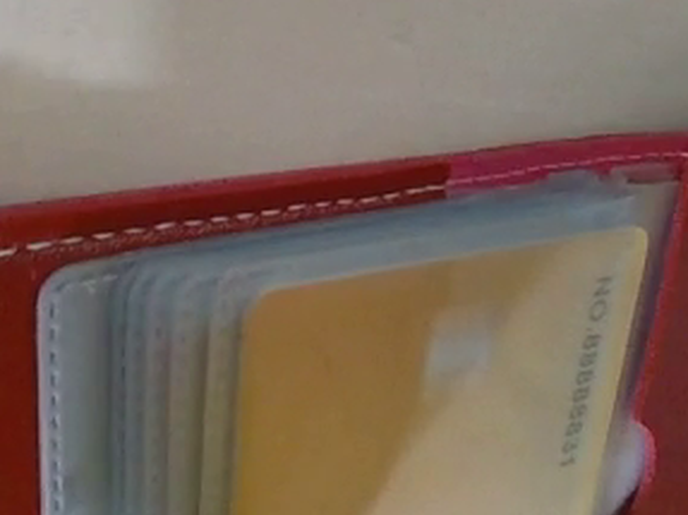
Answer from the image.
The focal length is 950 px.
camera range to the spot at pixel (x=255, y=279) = 8.0cm
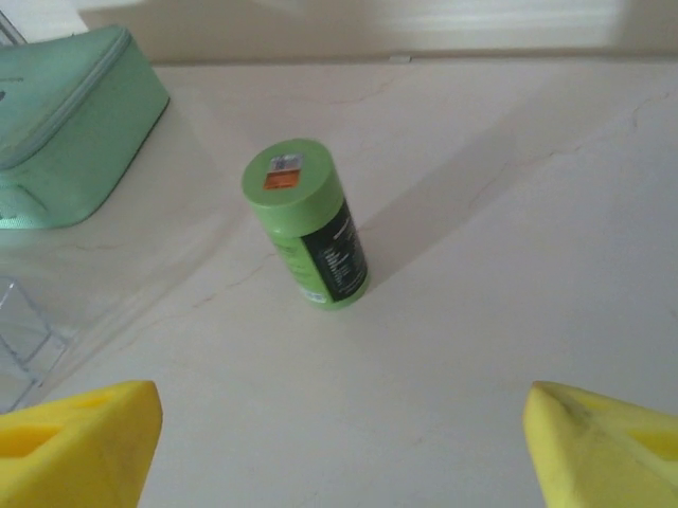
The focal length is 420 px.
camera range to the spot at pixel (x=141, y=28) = 57.8cm
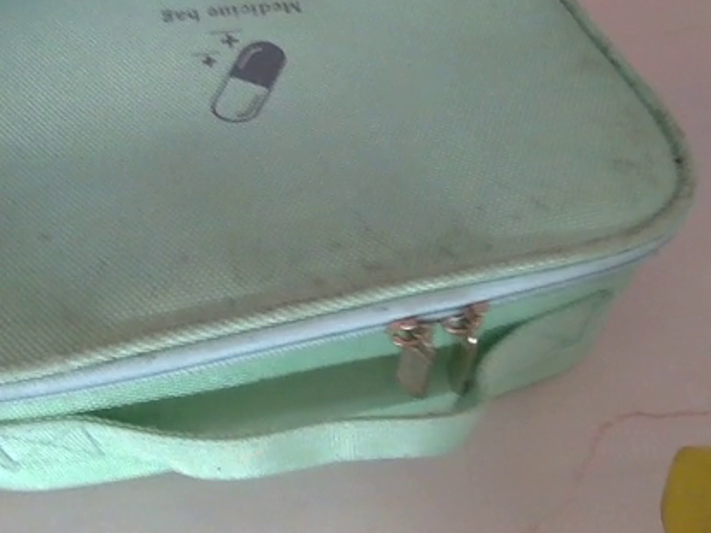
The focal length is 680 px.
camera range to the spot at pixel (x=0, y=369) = 16.1cm
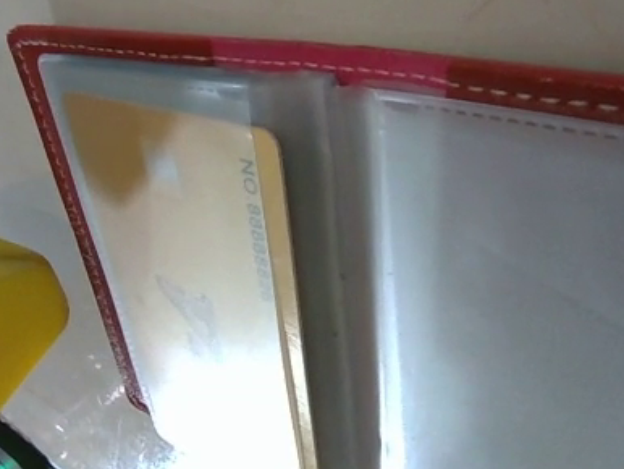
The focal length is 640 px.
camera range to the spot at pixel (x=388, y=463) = 11.0cm
